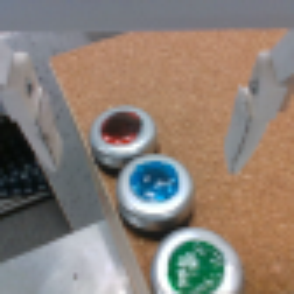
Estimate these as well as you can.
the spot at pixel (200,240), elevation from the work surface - 0.035 metres
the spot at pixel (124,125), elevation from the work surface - 0.041 metres
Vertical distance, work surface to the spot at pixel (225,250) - 0.031 metres
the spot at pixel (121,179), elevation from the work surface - 0.039 metres
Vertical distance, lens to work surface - 0.300 metres
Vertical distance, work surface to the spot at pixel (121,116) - 0.041 metres
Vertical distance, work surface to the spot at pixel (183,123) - 0.000 metres
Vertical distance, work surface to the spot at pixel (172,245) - 0.032 metres
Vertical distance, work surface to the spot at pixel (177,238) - 0.031 metres
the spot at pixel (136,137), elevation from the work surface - 0.038 metres
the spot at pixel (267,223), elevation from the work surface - 0.000 metres
